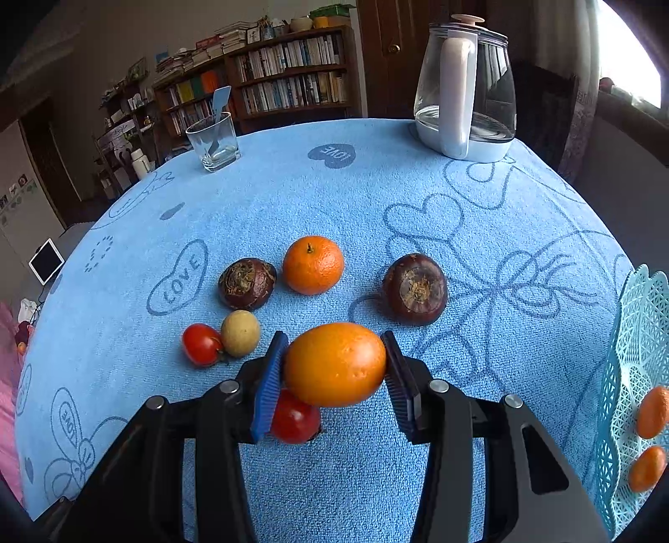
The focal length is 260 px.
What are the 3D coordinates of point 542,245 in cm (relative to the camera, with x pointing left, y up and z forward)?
(-18.9, 2.5, 17.1)

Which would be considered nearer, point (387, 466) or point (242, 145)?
point (387, 466)

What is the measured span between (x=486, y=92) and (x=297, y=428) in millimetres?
377

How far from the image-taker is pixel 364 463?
0.10 metres

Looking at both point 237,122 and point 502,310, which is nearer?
point 502,310

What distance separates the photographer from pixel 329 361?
9.5 centimetres

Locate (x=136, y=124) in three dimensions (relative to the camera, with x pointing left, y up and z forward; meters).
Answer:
(1.547, 1.183, 1.324)

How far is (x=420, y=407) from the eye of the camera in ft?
0.23

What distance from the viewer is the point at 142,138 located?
1.43 meters

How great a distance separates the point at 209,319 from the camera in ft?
0.55

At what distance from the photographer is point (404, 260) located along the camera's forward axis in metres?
0.15

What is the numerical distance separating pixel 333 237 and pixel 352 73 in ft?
5.16

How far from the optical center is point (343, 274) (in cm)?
18.1

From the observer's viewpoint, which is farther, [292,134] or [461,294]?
[292,134]

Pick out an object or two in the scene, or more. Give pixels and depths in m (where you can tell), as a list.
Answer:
- lattice basket [627, 355]
- mandarin [314, 265]: 0.155 m
- red tomato [295, 416]: 0.102 m
- pale round fruit [241, 333]: 0.139 m
- bench [376, 201]: 0.224 m

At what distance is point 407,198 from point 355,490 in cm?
22.6

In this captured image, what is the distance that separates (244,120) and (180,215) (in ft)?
5.73

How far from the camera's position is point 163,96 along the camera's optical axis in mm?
1440
